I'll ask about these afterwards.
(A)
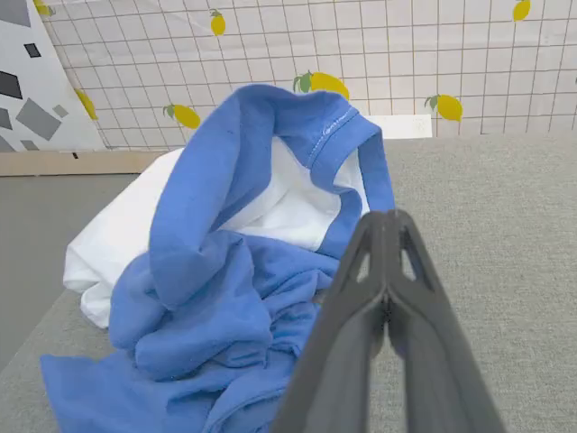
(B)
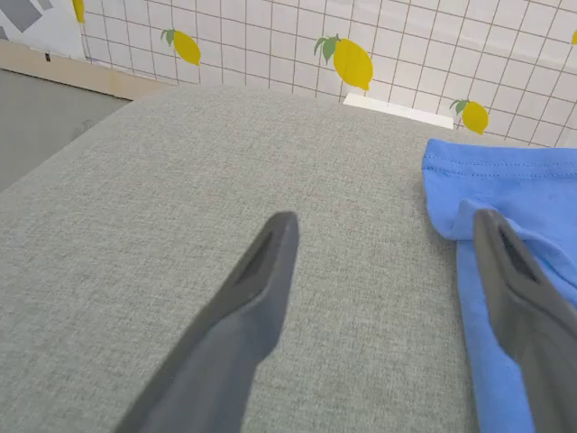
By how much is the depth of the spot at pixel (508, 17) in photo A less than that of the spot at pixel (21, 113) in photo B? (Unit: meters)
0.262 m.
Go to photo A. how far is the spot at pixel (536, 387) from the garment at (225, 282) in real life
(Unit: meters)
Roughly 0.169 m.
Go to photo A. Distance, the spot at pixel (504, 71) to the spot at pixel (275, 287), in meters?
Roughly 0.787 m.
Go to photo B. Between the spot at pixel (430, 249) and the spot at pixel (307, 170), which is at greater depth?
The spot at pixel (307, 170).
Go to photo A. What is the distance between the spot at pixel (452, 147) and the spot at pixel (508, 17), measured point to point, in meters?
Roughly 0.524 m.
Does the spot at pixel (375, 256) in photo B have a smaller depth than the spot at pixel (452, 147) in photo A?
Yes.
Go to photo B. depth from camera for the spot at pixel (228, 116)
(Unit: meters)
Roughly 0.344 m.
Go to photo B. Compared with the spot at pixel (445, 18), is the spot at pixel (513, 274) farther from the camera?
No.
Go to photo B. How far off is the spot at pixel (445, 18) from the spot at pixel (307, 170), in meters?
Roughly 0.602 m.
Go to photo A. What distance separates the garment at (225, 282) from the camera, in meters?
Roughly 0.234 m.
